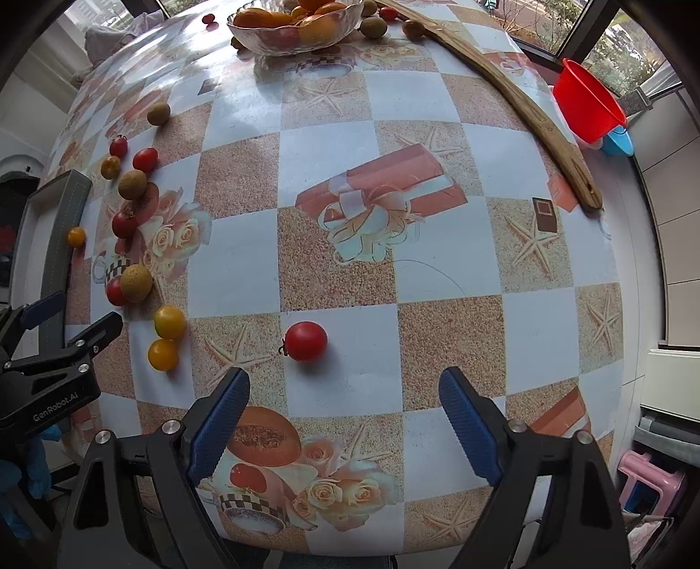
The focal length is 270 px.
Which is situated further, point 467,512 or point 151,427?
point 151,427

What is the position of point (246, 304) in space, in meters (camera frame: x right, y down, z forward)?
(-0.057, 0.003, 0.153)

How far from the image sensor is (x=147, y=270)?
0.489 feet

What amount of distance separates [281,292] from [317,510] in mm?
142

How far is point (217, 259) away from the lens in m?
0.156

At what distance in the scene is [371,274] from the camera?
0.488ft

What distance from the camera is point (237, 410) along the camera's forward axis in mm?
93

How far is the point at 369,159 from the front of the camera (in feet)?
0.505

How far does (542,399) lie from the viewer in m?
0.131

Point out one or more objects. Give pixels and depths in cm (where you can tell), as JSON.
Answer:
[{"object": "lone red tomato", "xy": [306, 340], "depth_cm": 13.2}, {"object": "glass bowl", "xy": [262, 42]}, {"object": "red plastic basin", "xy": [588, 107]}, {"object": "curved wooden stick", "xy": [516, 99], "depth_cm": 13.8}]

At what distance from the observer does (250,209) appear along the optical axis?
0.156m

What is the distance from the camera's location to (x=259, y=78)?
167mm

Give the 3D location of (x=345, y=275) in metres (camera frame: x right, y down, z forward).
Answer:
(0.001, -0.013, 0.150)

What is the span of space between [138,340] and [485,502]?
0.274 metres

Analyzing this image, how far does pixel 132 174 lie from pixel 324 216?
0.529ft

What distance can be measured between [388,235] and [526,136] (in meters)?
0.150
